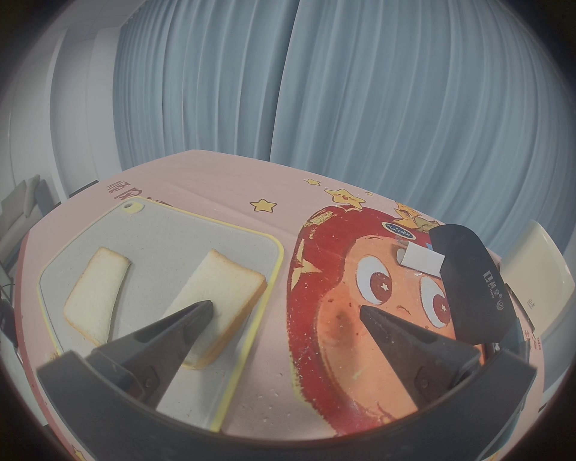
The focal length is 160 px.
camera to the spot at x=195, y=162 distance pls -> The depth is 0.349 m.
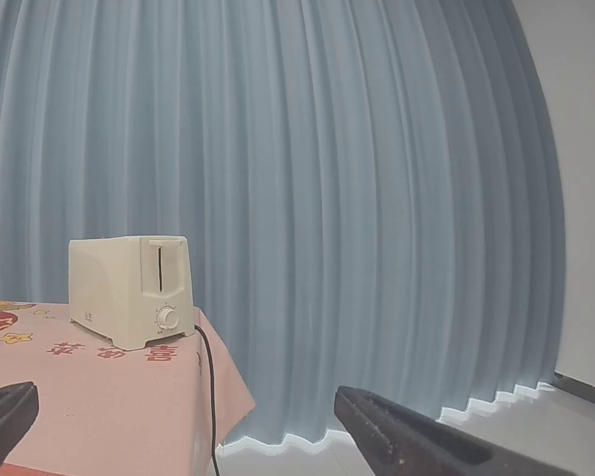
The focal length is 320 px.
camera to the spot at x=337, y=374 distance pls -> The depth is 1.338 m.
